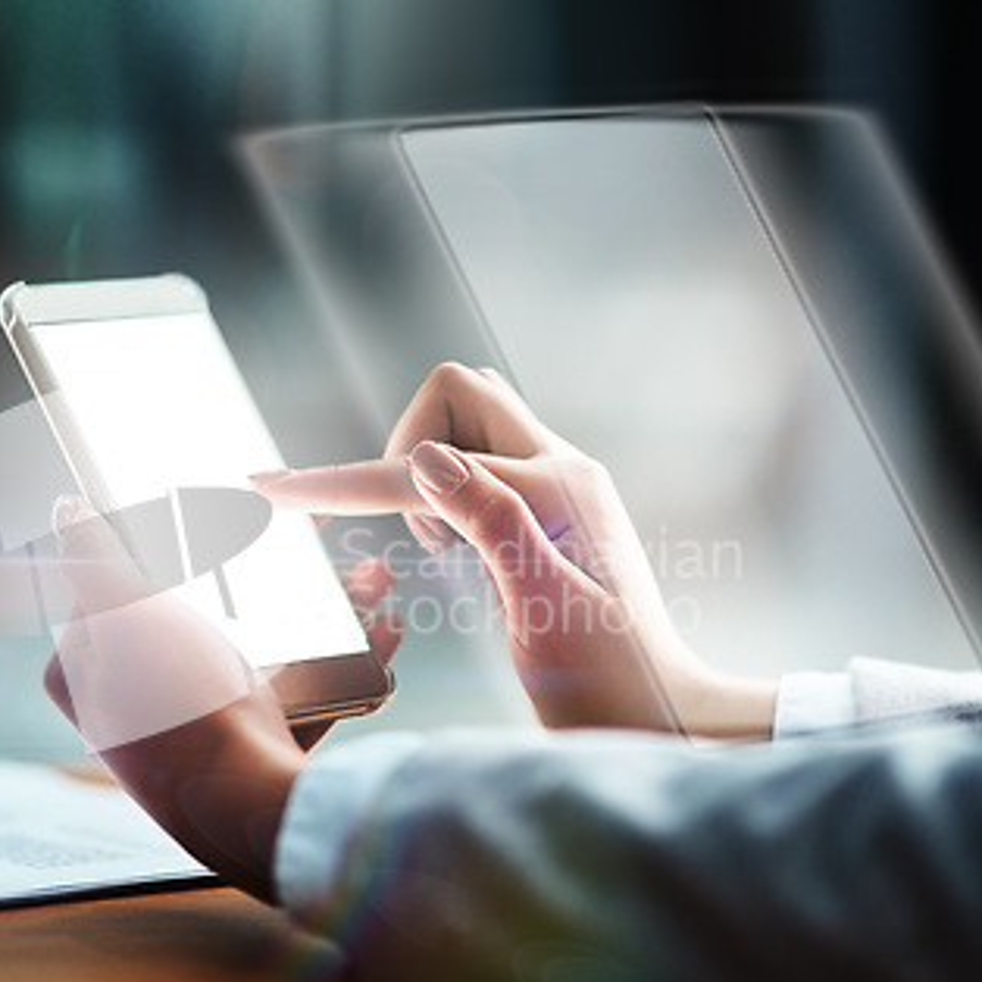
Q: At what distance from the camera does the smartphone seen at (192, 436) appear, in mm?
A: 680 millimeters
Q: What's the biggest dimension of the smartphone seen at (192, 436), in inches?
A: 5 inches
